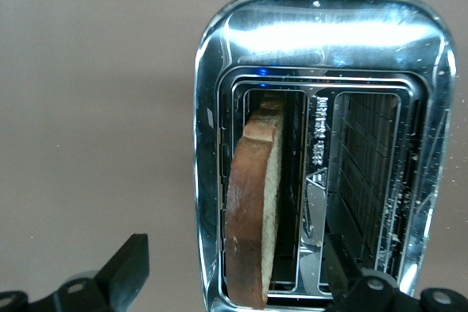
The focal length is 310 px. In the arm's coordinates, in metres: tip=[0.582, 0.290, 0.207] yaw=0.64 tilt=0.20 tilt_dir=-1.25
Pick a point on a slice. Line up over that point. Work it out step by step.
Slice: pixel (255, 176)
Where the gripper would land: (237, 241)
Gap right in the image ≈ 0.010 m
Gap up in the image ≈ 0.041 m
Image right, in the arm's axes = (cos(yaw), sin(yaw)) = (cos(0.64), sin(0.64)) = (0.802, 0.597)
Image up, in the arm's axes = (-sin(yaw), cos(yaw)) = (-0.597, 0.802)
Move = gap right * image right + gap up * image up = 0.010 * (0.802, 0.597) + 0.041 * (-0.597, 0.802) = (-0.016, 0.039) m
Target = tip + move = (0.582, 0.290) + (-0.016, 0.039) = (0.566, 0.329) m
Distance to move = sqrt((-0.016)^2 + 0.039^2) = 0.042 m
Lined up before moving (within 0.02 m)? 0.042 >= 0.02, so no
